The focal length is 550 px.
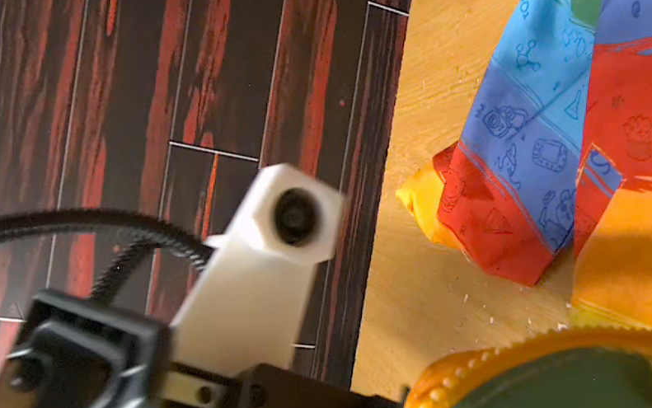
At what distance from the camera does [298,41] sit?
759 mm

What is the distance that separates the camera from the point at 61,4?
2.315 ft

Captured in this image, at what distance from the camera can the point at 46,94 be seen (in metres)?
0.705

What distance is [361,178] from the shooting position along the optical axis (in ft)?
2.559

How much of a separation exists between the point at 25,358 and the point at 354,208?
0.633 metres

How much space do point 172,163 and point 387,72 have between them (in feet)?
1.024

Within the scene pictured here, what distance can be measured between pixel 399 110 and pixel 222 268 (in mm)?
505

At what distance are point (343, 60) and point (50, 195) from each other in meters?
0.399

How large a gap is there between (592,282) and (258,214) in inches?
6.43

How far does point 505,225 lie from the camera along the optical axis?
35.7 centimetres

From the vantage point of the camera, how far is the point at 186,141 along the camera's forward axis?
737 mm

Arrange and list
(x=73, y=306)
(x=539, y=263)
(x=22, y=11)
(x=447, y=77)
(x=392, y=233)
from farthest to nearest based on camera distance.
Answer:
1. (x=22, y=11)
2. (x=392, y=233)
3. (x=447, y=77)
4. (x=539, y=263)
5. (x=73, y=306)

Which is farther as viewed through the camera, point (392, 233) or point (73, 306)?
point (392, 233)

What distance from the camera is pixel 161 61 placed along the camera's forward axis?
0.728 m

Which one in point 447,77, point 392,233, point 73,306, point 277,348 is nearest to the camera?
point 73,306

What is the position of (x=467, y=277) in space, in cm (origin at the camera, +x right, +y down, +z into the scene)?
(11.7, 5.6, 43.0)

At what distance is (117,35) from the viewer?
71.8 centimetres

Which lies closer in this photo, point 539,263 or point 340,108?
point 539,263

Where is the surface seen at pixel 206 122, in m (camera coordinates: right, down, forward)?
(-0.147, -0.096, 0.740)

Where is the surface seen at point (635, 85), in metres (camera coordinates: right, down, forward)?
(0.136, -0.048, 0.228)

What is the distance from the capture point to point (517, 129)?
35.6 cm

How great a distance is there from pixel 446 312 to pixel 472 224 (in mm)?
109

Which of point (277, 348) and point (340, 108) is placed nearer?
point (277, 348)
